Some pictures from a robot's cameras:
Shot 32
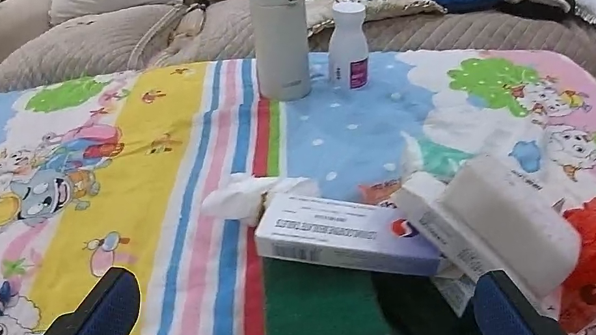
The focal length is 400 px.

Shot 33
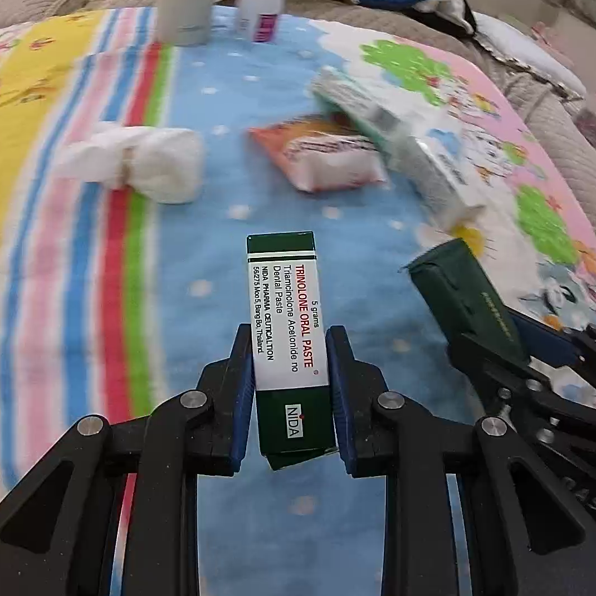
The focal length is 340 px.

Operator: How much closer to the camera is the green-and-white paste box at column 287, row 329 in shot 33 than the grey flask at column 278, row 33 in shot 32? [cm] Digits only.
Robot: 32.5
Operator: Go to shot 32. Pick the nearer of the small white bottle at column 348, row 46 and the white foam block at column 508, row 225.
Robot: white foam block
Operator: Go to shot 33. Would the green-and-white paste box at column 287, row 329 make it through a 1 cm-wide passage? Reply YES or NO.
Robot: NO
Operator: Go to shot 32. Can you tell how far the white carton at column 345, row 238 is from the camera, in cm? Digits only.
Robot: 23.3
